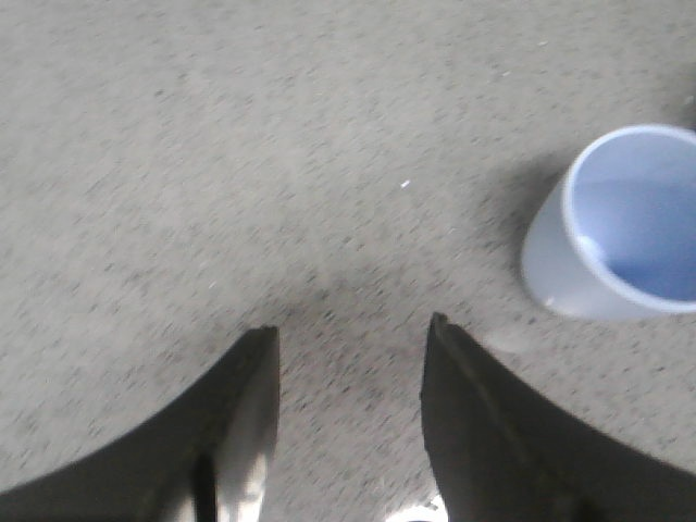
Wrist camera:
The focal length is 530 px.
### Compute the depth of pixel (x=499, y=351) in camera coordinates. Report lengths in cm. Round it.
30 centimetres.

### Report the depth value at pixel (x=219, y=315). Report lengths in cm. Round it.
31 centimetres.

### Find the distance between pixel (x=562, y=360) and the camera. Report lengths in cm. Round it.
30 centimetres.

### Checking: how far is pixel (x=583, y=475) from my camera right now (cm)? Round it.
6 centimetres.

### does pixel (x=497, y=34) sit further than 50 centimetres away from the lens
Nope.

### how far pixel (x=497, y=34) from pixel (x=536, y=337)
Report lengths in cm. Round it.
20 centimetres.

### How far do you reckon pixel (x=219, y=315) is from pixel (x=469, y=483) (cm)? Round it.
24 centimetres.

